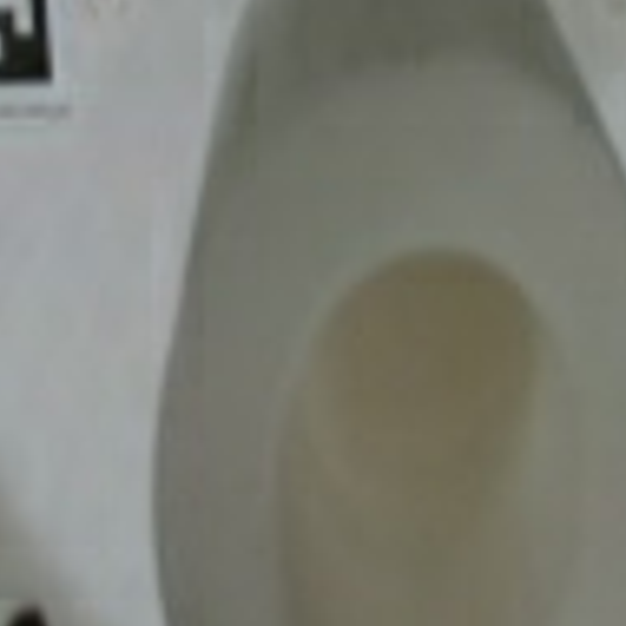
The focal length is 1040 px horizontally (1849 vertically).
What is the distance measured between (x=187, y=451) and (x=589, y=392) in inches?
1.27

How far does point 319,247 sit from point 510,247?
0.049 ft

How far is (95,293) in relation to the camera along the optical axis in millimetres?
186

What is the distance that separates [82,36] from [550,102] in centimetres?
11.3

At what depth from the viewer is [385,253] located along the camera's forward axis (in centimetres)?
7.9

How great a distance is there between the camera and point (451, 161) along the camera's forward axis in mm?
77

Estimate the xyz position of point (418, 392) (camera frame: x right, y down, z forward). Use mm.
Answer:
(10, 4, 103)

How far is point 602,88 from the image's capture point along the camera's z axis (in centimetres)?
17.7

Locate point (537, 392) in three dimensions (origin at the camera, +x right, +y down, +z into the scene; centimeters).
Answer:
(2.0, 0.4, 9.4)

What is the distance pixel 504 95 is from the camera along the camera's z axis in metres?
0.076

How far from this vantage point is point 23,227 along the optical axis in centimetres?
18.2

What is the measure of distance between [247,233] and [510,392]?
3.2 cm

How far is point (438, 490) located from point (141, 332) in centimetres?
9.7

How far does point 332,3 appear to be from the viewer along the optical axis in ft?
0.285

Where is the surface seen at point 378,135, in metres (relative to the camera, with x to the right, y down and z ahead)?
(0.005, -0.007, 0.077)

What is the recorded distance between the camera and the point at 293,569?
0.088m

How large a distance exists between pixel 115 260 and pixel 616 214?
119mm

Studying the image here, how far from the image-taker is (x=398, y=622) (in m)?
0.095
